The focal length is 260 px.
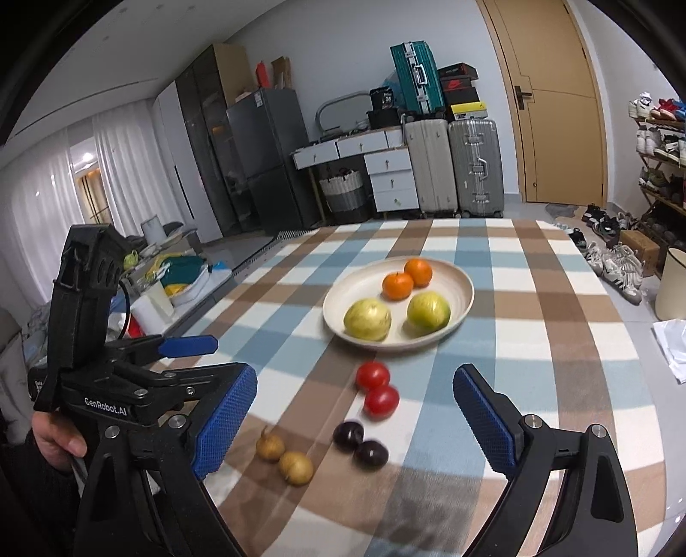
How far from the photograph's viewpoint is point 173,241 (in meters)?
1.260

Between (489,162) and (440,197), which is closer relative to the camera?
(489,162)

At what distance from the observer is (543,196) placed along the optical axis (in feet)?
5.773

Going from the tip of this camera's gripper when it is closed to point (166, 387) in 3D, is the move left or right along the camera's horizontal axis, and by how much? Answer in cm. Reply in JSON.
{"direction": "left", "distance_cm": 9.9}

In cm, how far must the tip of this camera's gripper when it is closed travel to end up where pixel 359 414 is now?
12.3

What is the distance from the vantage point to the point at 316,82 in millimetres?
1883

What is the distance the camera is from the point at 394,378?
0.257m

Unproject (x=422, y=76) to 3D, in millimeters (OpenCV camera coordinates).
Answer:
(460, -1506, 1282)

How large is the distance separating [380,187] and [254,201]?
51.54 inches

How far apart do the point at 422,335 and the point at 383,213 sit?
195.0cm

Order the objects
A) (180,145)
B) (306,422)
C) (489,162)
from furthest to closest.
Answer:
(180,145) → (489,162) → (306,422)

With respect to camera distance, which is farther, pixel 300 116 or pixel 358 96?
pixel 300 116

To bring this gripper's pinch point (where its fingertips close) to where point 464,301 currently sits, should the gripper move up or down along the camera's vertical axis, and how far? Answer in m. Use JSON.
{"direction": "up", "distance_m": 0.031}

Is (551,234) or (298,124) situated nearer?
(551,234)

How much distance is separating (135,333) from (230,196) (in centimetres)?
246.9

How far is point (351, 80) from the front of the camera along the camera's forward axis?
1776mm

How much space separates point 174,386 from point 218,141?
10.010 feet

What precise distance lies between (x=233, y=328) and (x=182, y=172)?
3.449 metres

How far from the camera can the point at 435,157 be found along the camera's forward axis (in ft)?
5.211

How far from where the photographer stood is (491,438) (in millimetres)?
72

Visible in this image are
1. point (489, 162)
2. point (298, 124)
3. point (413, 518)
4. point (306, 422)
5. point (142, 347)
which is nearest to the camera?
point (413, 518)

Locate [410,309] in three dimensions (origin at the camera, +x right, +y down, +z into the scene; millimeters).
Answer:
(59, 14, 281)

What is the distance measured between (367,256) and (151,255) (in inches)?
55.14

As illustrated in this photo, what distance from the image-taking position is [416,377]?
0.251 metres

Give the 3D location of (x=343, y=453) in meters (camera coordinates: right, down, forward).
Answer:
(-0.010, 0.133, 0.196)

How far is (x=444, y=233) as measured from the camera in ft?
1.754

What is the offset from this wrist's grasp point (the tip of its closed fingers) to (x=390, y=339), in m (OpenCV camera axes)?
(0.040, 0.013, 0.170)
